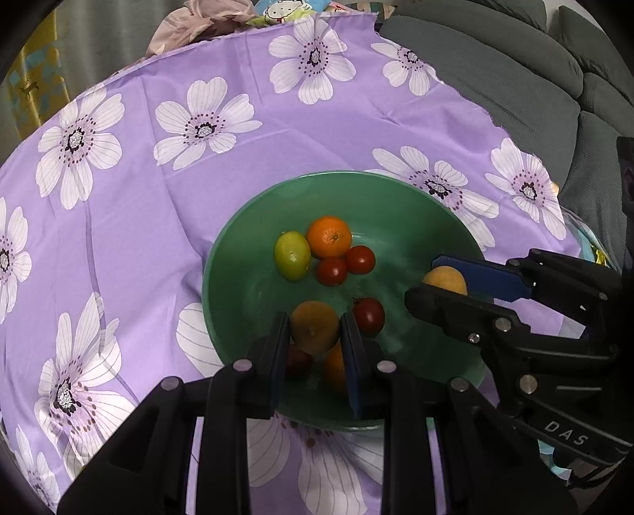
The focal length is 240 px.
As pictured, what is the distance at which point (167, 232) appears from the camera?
0.848 feet

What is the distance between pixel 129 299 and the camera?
21.1 cm

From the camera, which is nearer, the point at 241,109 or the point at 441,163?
the point at 441,163

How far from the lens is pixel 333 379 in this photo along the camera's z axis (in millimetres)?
153

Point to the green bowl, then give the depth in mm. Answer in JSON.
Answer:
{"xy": [396, 198], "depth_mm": 215}

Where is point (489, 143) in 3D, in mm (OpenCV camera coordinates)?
(389, -262, 405)

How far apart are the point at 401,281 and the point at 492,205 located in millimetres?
259

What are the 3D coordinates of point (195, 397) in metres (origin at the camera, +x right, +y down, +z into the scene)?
(-0.040, 0.046, 0.063)

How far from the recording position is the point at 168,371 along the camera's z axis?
17.2 cm

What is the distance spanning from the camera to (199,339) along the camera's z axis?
0.173 meters

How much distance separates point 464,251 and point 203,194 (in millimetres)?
316

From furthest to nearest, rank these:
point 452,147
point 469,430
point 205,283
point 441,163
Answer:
point 452,147 > point 441,163 > point 205,283 > point 469,430

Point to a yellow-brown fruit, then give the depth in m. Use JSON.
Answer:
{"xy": [315, 327], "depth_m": 0.109}

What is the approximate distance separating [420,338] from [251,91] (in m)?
0.579

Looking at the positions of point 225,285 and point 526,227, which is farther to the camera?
point 526,227

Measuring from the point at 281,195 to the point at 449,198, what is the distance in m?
0.263

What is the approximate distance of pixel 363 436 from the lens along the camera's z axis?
145 mm

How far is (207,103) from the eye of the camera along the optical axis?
41.2cm

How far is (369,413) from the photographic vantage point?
6.5 cm
